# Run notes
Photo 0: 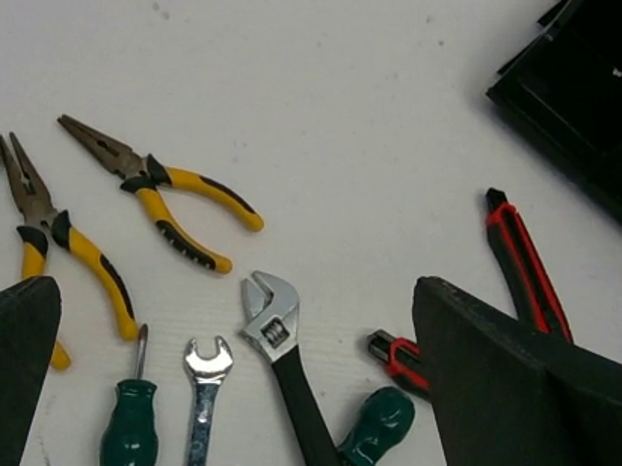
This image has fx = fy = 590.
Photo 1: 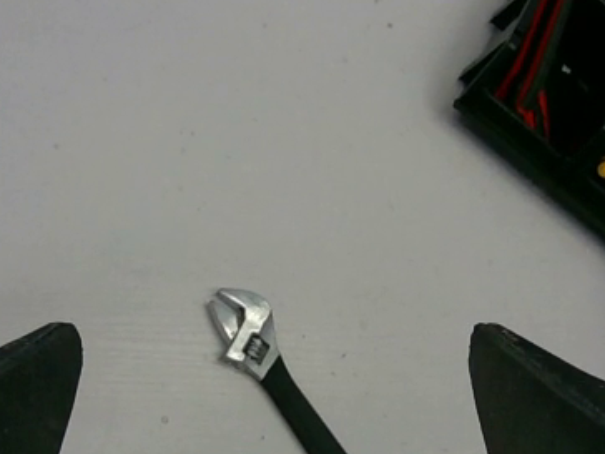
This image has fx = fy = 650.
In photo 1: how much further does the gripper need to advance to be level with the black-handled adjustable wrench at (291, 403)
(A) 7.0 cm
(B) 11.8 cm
B
